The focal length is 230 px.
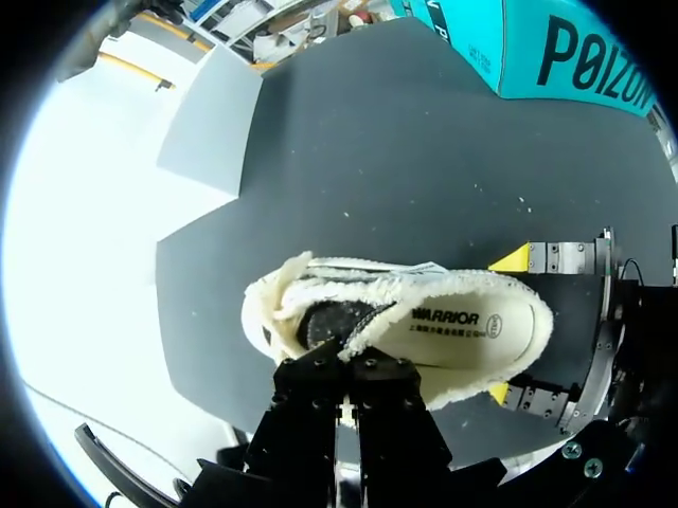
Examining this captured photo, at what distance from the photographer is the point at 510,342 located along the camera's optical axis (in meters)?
0.122

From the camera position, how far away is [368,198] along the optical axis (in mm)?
209

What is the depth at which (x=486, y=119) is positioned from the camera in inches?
6.36

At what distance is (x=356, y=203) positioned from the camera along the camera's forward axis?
21.4cm

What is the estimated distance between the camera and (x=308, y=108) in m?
0.257

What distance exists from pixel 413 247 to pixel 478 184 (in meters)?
0.084

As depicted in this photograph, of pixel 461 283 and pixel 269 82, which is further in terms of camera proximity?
pixel 269 82

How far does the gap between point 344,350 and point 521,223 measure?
0.577ft

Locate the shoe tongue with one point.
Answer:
[366, 318]

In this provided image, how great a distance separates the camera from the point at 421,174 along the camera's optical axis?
0.621ft

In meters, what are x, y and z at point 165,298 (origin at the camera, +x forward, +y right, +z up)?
(0.391, -0.419, -0.089)

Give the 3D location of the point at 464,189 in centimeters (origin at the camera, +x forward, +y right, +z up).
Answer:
(17.2, 10.5, 6.3)

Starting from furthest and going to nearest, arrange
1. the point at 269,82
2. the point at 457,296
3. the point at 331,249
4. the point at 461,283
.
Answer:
the point at 269,82 > the point at 331,249 > the point at 457,296 > the point at 461,283

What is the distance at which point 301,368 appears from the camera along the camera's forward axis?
0.270ft

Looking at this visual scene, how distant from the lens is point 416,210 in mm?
189

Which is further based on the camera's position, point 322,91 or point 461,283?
point 322,91

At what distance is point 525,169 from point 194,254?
0.483m

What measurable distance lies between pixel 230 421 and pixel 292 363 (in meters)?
0.353
